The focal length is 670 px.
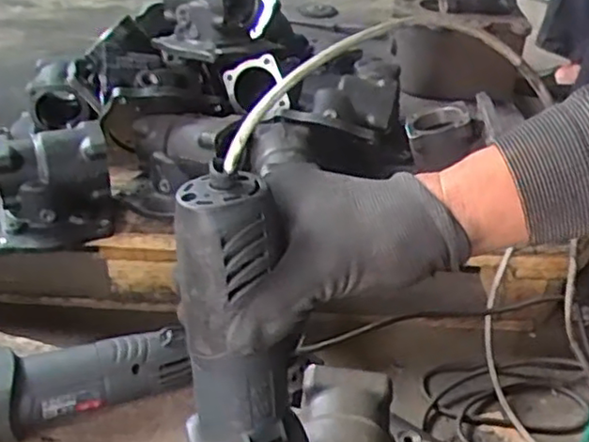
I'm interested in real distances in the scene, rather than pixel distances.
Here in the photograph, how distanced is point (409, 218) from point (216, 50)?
0.588 meters

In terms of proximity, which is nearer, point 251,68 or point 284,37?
point 251,68

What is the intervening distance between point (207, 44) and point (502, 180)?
60.5 centimetres

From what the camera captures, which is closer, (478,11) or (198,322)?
(198,322)

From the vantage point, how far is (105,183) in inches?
30.41

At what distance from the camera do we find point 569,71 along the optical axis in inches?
57.44

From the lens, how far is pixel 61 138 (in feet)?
2.505

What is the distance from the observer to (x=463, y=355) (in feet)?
2.845

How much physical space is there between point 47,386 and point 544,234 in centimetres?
41.4

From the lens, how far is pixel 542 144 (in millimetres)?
343

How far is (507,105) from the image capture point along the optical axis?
46.03 inches

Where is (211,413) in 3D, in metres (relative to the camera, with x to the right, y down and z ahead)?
(-0.047, 0.110, 0.385)

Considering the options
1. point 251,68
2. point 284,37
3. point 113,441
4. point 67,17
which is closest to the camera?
point 113,441

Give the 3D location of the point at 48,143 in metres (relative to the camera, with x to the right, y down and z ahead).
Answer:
(-0.275, -0.086, 0.753)

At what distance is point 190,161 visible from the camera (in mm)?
788

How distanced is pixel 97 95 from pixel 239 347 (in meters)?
0.626

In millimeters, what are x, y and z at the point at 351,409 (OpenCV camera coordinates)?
(42, 137, 487)

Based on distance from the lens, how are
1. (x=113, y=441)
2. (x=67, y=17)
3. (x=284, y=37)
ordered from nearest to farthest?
(x=113, y=441) < (x=284, y=37) < (x=67, y=17)

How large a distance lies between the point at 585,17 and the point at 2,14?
1.251 metres

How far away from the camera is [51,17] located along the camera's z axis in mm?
1467

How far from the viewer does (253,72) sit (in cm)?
87.5

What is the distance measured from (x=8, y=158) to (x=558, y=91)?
119.5cm
